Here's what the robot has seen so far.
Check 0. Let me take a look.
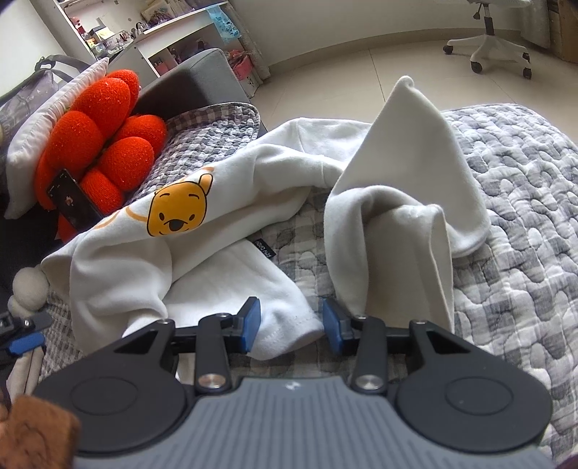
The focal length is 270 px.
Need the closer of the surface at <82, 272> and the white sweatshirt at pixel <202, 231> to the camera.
the surface at <82, 272>
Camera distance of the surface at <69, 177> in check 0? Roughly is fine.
35 centimetres
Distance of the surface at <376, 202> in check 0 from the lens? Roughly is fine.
12 centimetres
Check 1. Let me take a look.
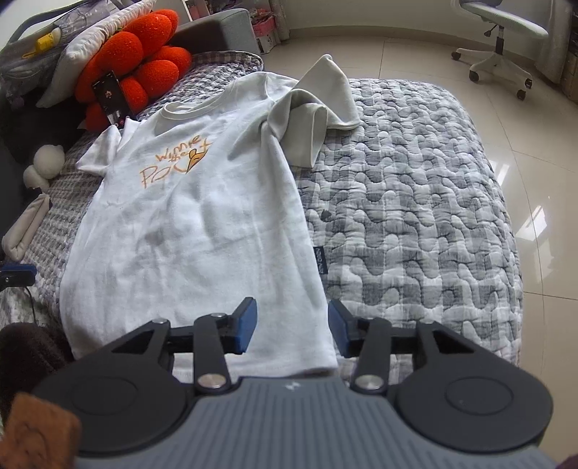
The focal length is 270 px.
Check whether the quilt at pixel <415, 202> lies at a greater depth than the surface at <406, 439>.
yep
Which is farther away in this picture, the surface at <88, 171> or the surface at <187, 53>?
the surface at <187, 53>
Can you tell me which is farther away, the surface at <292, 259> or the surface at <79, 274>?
the surface at <79, 274>
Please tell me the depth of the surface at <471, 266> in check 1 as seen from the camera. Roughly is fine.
19 centimetres
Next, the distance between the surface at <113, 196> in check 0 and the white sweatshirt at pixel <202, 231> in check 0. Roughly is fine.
38 centimetres
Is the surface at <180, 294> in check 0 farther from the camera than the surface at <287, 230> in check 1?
nope
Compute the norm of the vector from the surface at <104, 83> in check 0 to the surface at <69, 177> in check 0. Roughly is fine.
20 centimetres
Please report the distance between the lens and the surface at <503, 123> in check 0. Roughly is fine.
19 centimetres
